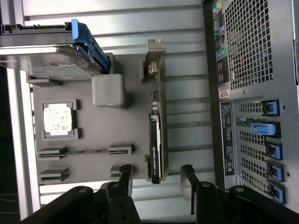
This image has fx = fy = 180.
[request] Okay, point x=190, y=131 versus the edge-up gpu @ x=155, y=140: which one's closer to the camera? Reply in plain English.
[reply] It's the edge-up gpu @ x=155, y=140.
[request] Kindly provide the distance between the edge-up gpu @ x=155, y=140 and point x=265, y=100. Give it in cm. Reply in plain English.
[reply] I get 12.8 centimetres.
[request] what is distance of point x=160, y=22 to the camera
Give it in cm. Reply in plain English.
[reply] Close to 31.1 centimetres.
[request] Say the depth of point x=257, y=54. Give it in cm. Reply in plain English.
[reply] Maybe 19.0 centimetres.
[request] How distant is point x=13, y=31 from point x=52, y=49 (cm)? Reply in plain English.
[reply] Approximately 3.4 centimetres.
[request] Guess how far point x=52, y=49 is from the lens. Give it in cm. Reply in plain English.
[reply] Maybe 15.8 centimetres.
[request] What's the distance to point x=265, y=100 from the camera position (cm)? Reply in plain English.
[reply] Looks like 18.1 centimetres.
